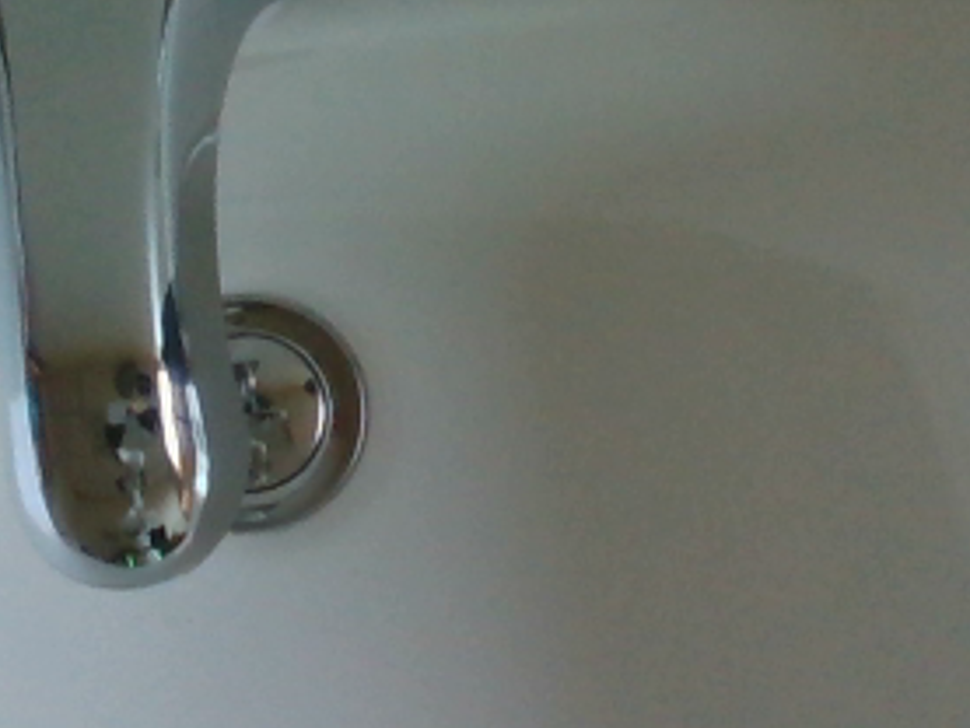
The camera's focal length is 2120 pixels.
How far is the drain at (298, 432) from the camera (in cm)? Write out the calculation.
True size ≈ 3.3 cm
Endpoints: (292, 310), (303, 516)
Size in the image = √((303 − 292)² + (516 − 310)²) = 206 px
Depth = focal length × true size / size in the image = 2120 × 3.3 / 206 = 34.0 cm
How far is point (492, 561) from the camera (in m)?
0.343
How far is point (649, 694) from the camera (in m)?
0.342
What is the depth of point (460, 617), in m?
0.342
